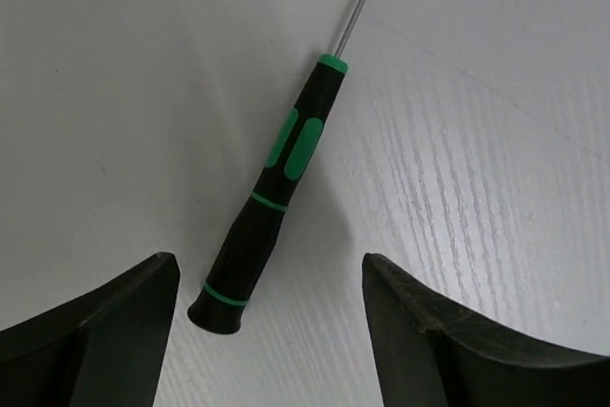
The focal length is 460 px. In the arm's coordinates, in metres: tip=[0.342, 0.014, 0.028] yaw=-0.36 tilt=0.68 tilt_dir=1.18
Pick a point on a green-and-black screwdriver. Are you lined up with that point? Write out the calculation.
Green-and-black screwdriver: at (279, 186)
Going straight down, the gripper lands at: (266, 253)
Gap right in the image ≈ 0.004 m
Gap up in the image ≈ 0.023 m
Image right, in the arm's axes = (cos(yaw), sin(yaw)) = (cos(-0.36), sin(-0.36)) = (0.936, -0.352)
Image up, in the arm's axes = (-sin(yaw), cos(yaw)) = (0.352, 0.936)
Move = gap right × image right + gap up × image up = 0.004 × (0.936, -0.352) + 0.023 × (0.352, 0.936) = (0.012, 0.020) m
Target = tip + move = (0.342, 0.014) + (0.012, 0.020) = (0.354, 0.034) m
Length of the move = √(0.012² + 0.020²) = 0.023 m
Lined up (within 0.02 m)? 0.023 ≥ 0.02, so no
